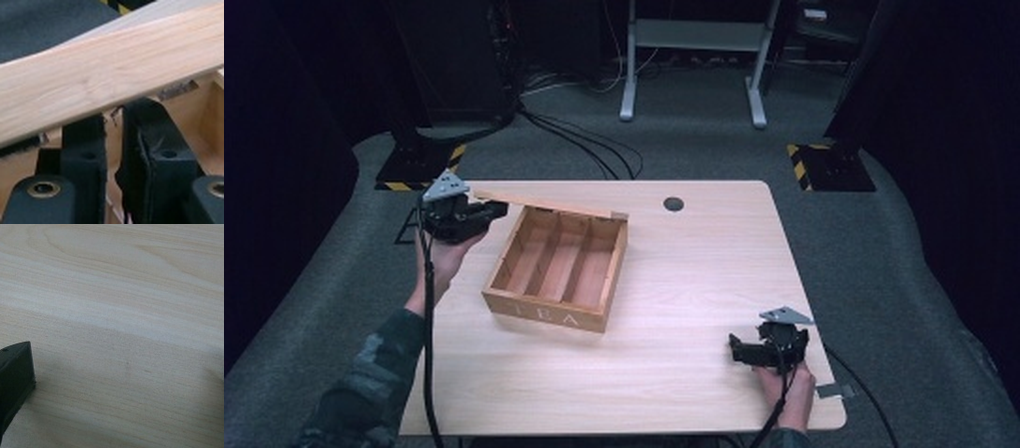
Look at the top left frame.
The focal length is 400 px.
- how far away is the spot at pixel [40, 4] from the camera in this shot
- 1821 millimetres
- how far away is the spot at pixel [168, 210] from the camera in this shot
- 80 millimetres
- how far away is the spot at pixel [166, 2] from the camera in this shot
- 591 millimetres
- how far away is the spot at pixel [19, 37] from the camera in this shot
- 1621 millimetres
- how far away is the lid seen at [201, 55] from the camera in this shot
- 93 millimetres
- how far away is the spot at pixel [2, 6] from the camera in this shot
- 1794 millimetres
